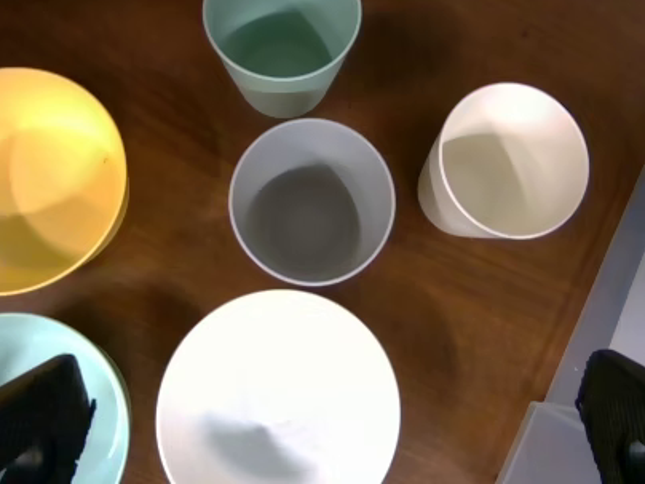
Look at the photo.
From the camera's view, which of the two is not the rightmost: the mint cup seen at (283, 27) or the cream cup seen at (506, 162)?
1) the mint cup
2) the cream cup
1
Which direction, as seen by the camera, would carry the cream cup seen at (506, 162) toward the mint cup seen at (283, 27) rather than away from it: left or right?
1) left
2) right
1
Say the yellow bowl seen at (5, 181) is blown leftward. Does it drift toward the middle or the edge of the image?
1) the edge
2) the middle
1
